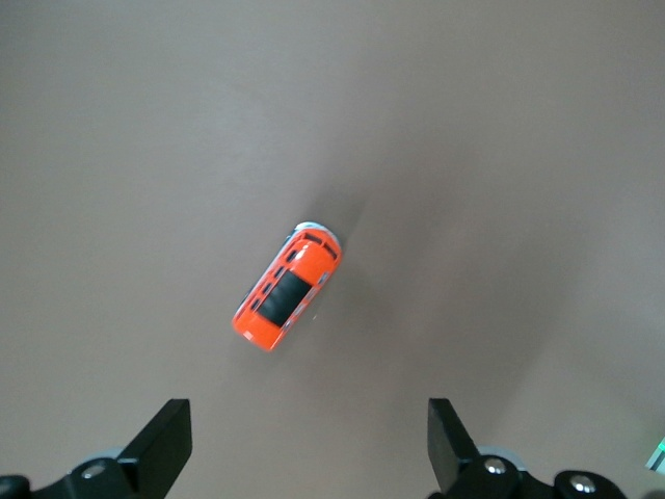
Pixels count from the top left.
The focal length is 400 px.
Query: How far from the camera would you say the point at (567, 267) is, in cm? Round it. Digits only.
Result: 43
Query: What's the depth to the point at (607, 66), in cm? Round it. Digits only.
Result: 39
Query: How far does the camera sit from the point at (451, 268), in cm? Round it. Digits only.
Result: 42
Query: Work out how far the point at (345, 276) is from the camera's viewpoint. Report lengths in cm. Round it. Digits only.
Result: 41
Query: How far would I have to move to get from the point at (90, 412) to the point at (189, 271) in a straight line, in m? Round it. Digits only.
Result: 0.19
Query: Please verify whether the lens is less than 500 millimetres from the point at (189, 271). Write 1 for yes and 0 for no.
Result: 1
